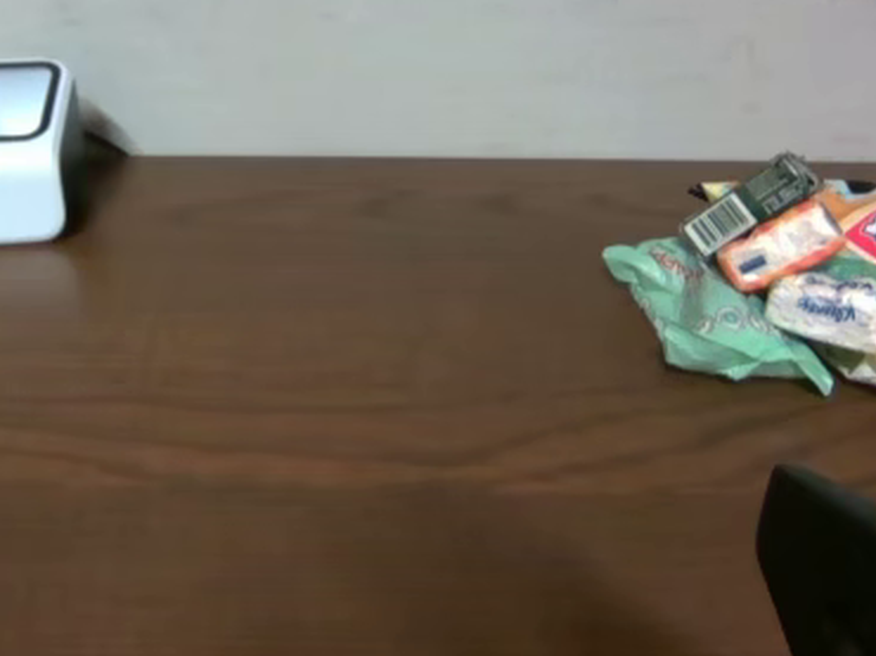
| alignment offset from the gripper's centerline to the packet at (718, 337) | Right by 17.7 cm, down by 10.8 cm. |
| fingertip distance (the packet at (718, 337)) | 32.5 cm. |
